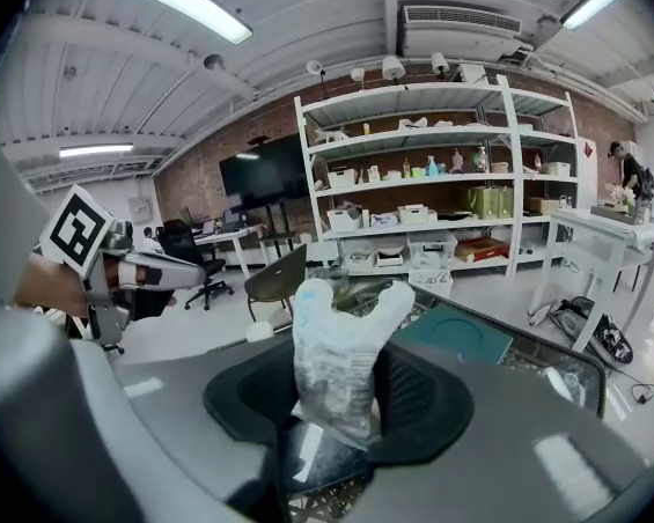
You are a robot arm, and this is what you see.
Point 381,213: how much farther than point 285,162 in m? Number only. Answer: 0.34
Which of point 313,226 or point 447,206 is the shorter distance from the camera? Answer: point 447,206
Is it point 294,275 or point 410,265 that's farther from the camera? Answer: point 410,265
What's the distance from my viewpoint to point 464,109 in m? Number only. Answer: 1.20
How distant is point 447,206 from point 294,275 in m? Number only. Answer: 1.88
